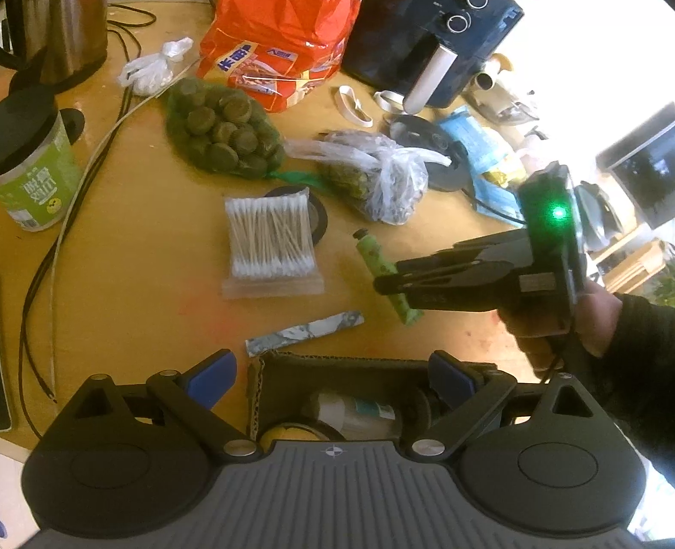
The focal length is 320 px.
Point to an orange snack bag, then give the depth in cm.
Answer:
[272, 51], 29.0 cm

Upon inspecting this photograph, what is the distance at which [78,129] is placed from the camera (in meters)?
0.264

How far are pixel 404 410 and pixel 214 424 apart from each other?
9.09 inches

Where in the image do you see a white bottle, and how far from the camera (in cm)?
(353, 417), 23.6 cm

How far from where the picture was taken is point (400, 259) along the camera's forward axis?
0.376 meters

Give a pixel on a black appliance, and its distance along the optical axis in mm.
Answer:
[426, 42], 384 mm

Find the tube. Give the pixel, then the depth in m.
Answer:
[373,254], 0.310 m

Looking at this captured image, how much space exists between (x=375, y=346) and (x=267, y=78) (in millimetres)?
335

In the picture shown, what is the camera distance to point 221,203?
0.313m

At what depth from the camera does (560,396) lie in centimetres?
7.5

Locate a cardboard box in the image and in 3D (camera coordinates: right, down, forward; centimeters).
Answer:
(268, 372), at (-4.7, 6.6, 20.5)

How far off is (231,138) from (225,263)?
0.133m

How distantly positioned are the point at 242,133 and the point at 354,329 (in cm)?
23.7

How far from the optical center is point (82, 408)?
6.2 centimetres

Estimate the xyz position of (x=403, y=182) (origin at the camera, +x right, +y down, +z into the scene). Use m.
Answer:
(0.078, -0.109, 0.362)

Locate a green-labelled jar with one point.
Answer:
(28, 166)

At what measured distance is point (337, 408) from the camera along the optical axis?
0.762 feet

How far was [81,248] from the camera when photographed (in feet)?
0.779

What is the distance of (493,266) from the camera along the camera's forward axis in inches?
7.85

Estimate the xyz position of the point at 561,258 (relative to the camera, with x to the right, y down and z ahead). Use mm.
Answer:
(137, -10, 160)

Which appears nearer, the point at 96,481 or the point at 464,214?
the point at 96,481

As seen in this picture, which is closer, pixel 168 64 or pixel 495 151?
pixel 168 64

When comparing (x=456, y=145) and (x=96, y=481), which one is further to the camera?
(x=456, y=145)
